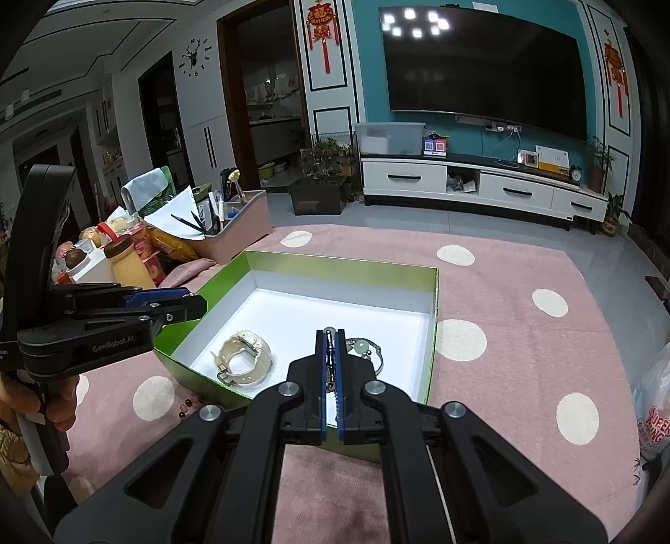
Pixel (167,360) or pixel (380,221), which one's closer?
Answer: pixel (167,360)
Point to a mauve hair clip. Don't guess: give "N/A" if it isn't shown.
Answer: N/A
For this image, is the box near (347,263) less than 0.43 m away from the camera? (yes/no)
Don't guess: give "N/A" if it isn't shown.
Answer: yes
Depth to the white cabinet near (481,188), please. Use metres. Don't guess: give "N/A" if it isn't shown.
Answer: approximately 1.47 m
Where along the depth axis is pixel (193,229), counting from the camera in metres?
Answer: approximately 0.46 m
